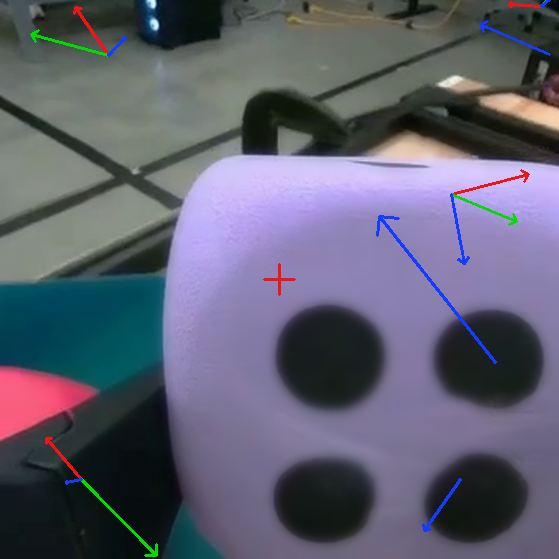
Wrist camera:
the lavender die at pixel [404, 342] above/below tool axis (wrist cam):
Up by 22 mm.
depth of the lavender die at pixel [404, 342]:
75 mm.
